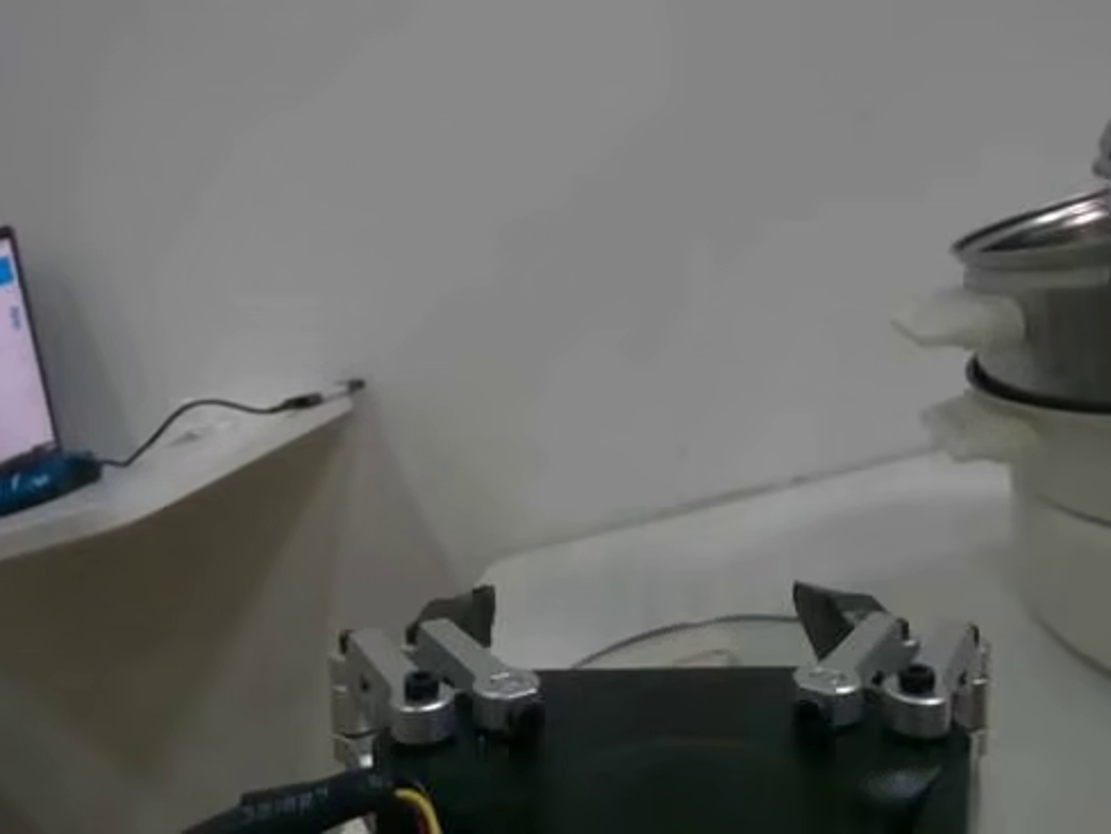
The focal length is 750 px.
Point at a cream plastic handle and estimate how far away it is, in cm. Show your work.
Position in the image: (966, 319)
Edge pixels: (894, 319), (1023, 319)
Span in pixels = 1023 - 894 = 129 px
Actual span ≈ 6.3 cm
Depth = focal length · actual span / span in pixels = 750 · 6.3 / 129 = 36.6 cm
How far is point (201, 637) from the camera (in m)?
0.86
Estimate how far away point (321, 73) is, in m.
0.70
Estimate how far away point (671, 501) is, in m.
0.78
